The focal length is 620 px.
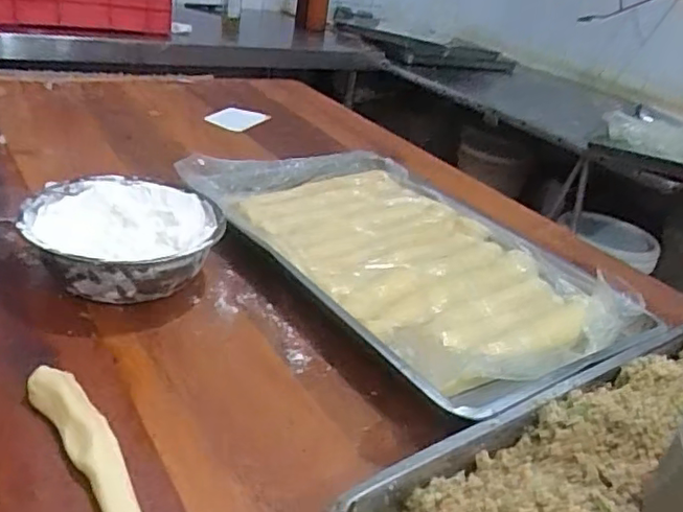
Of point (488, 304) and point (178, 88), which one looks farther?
point (178, 88)

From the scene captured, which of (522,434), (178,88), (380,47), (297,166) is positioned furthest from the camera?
(380,47)

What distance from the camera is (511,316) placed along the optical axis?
76.1 centimetres

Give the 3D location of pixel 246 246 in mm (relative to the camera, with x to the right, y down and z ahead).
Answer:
(-125, -13, 815)

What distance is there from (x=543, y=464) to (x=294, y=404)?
0.237 m

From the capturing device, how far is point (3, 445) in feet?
1.654

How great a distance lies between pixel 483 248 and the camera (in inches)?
35.35

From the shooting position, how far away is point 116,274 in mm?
657

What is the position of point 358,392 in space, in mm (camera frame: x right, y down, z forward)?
(17, 141, 640)

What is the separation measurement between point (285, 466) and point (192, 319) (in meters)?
0.228

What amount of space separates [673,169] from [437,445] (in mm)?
1196

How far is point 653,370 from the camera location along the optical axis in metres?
0.627

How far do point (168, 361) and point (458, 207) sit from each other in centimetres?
55.5

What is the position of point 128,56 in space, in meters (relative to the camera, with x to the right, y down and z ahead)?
(-0.633, -0.592, 1.844)

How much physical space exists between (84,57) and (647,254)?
1.748 meters

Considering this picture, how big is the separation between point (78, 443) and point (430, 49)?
6.274ft

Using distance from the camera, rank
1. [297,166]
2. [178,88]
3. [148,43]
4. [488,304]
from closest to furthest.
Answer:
[488,304], [297,166], [178,88], [148,43]

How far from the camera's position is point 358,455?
0.567 meters

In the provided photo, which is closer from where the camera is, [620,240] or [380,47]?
[620,240]

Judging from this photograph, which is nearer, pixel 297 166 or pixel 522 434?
pixel 522 434

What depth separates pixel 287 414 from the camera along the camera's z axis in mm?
603

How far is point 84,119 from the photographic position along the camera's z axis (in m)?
1.256

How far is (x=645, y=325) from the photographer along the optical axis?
748 millimetres
